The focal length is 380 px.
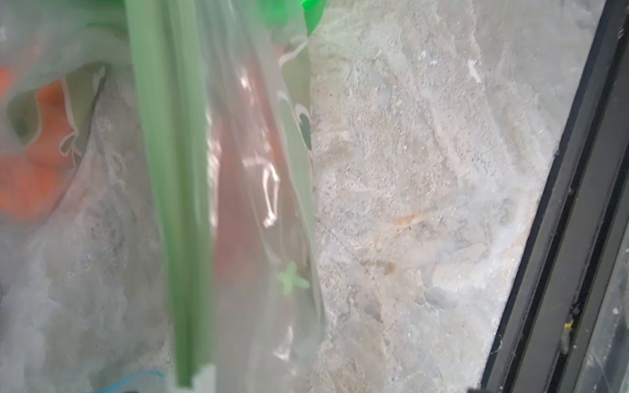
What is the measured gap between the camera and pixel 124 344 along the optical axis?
1.221ft

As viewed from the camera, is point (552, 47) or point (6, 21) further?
point (6, 21)

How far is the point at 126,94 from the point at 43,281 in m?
0.21

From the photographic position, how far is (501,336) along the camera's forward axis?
313 mm

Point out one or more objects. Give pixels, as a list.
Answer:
- green zip strip [174, 174]

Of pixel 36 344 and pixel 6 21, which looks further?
pixel 6 21

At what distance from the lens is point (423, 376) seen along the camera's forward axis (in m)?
0.32

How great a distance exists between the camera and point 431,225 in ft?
1.10

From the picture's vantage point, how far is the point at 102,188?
0.40 m

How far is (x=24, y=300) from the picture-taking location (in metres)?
0.40

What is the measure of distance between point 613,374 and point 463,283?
4.70 inches

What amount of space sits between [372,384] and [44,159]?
1.261 feet

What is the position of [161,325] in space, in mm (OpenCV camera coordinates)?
(-151, 119, 367)

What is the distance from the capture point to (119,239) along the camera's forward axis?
0.39m

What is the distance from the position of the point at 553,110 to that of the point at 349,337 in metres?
0.26

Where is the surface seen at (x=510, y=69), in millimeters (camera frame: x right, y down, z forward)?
(175, -107, 341)

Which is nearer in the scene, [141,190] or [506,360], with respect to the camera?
[506,360]

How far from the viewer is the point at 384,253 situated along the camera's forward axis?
340mm
